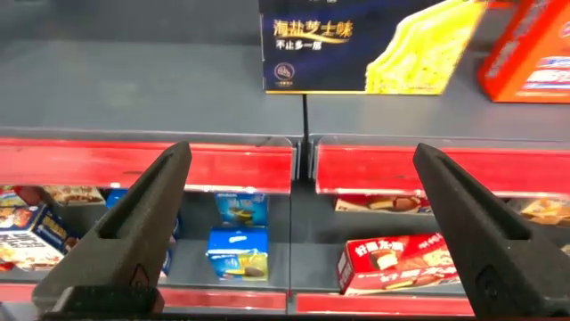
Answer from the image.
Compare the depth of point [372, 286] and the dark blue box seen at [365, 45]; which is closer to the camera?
the dark blue box seen at [365, 45]
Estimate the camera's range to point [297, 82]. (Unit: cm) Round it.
~25 centimeters
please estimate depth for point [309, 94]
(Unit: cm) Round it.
~26 centimeters
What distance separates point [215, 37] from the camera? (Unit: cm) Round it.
~32 centimeters
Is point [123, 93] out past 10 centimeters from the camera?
yep
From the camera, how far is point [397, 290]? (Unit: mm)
~529 millimeters
